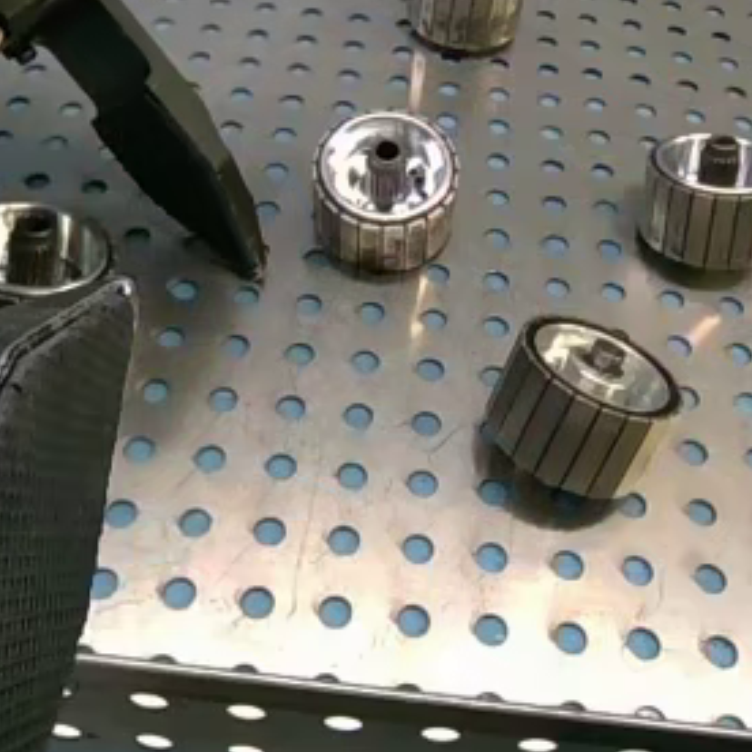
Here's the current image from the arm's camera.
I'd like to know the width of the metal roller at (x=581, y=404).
3.3 centimeters
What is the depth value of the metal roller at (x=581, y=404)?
20.8 centimeters
